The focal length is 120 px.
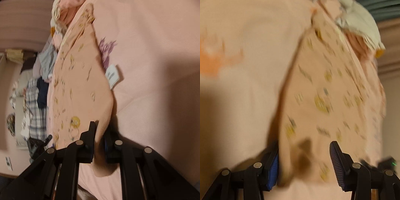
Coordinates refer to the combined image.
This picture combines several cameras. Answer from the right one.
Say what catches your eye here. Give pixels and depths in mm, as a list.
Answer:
- pink bedsheet [234, 32]: 92 mm
- small peach garment [328, 102]: 189 mm

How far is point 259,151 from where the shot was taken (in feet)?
0.291

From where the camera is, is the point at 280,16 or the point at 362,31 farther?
the point at 362,31

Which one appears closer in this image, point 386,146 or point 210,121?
point 210,121

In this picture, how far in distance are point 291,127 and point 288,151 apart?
0.024 metres

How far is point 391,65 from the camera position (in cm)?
120.4

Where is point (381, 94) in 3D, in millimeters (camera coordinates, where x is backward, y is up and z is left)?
(-775, 62, -662)

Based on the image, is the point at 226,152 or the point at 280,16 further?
the point at 280,16

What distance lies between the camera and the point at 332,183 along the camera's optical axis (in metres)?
0.151

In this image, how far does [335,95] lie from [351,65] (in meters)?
0.241

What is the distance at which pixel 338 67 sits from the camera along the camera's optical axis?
275mm

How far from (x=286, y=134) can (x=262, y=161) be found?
0.038 meters

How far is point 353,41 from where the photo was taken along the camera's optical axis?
47.7cm

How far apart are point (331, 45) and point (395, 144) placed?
4.261 ft

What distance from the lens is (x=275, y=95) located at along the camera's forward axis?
11.7 cm

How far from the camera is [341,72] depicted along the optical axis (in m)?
0.283

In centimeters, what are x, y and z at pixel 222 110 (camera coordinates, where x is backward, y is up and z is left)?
(-7.4, -0.6, 6.0)

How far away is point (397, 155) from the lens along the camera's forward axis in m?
0.802
